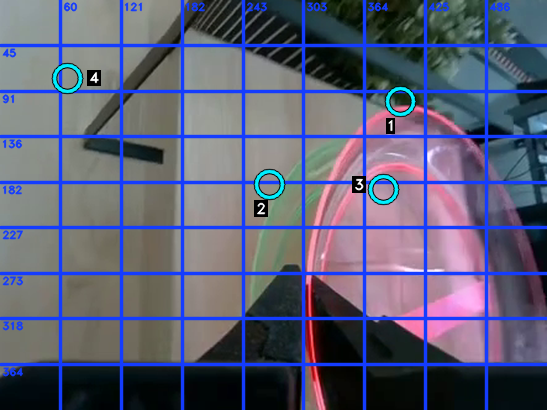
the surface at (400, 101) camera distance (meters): 0.226
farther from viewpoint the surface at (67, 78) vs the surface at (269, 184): surface at (67, 78)
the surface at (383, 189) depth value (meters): 0.157
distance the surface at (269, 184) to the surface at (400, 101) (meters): 0.111
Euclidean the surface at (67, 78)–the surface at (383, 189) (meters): 0.222
